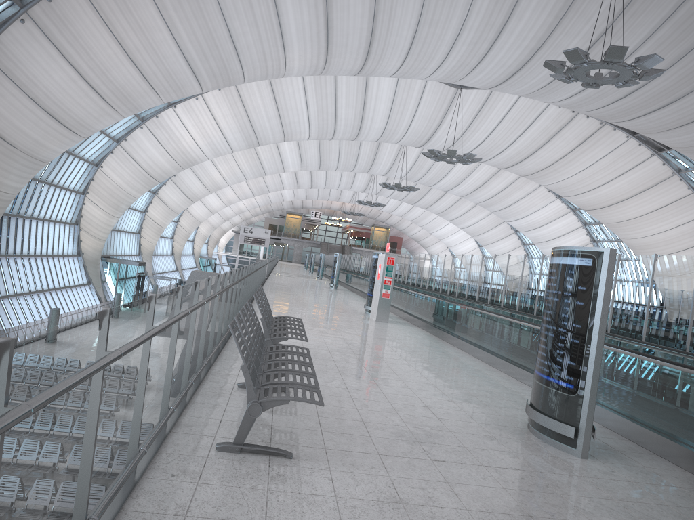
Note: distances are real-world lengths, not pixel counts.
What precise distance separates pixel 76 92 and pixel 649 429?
25837 mm

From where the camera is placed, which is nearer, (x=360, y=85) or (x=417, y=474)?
(x=417, y=474)

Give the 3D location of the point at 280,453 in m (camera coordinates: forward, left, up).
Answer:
(4.22, 0.46, -1.36)

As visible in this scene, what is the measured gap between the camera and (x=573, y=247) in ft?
18.7

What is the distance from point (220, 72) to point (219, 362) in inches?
923

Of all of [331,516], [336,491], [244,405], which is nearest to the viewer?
[331,516]

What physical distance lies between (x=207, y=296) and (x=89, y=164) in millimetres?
38427

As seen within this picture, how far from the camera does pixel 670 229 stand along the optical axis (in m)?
47.1

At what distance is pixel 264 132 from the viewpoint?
148ft

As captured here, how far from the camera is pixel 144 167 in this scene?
4364cm

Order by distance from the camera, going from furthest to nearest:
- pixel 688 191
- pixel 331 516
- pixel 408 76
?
1. pixel 688 191
2. pixel 408 76
3. pixel 331 516

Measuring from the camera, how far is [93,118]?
27.7 metres

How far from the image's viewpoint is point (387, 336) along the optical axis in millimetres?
12860

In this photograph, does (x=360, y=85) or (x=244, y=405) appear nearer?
(x=244, y=405)

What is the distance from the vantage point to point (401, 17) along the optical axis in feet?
84.0

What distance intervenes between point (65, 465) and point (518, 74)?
30861 millimetres

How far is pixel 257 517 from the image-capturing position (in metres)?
3.22

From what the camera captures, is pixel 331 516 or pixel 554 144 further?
pixel 554 144

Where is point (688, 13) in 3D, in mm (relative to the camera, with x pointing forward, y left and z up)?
(24259, -13774, 9971)

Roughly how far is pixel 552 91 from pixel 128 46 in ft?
68.5

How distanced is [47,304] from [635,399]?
120ft

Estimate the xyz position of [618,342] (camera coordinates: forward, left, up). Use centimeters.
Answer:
(913, -413, -126)

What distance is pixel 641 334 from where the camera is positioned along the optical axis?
29.6 ft
